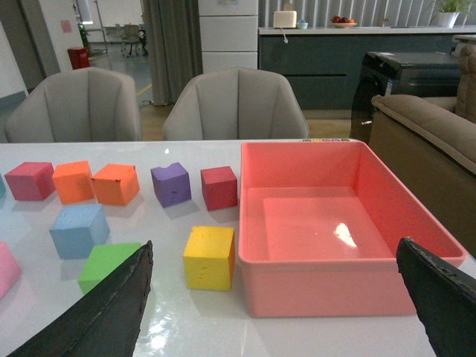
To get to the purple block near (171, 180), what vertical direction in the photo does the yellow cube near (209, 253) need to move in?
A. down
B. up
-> B
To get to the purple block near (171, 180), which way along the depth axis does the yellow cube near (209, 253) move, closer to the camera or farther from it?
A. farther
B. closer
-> A
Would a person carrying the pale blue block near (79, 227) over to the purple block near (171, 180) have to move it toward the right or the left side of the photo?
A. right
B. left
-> A
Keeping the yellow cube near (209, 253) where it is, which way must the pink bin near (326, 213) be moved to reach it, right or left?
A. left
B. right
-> A
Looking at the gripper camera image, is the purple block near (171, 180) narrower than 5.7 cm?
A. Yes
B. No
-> B
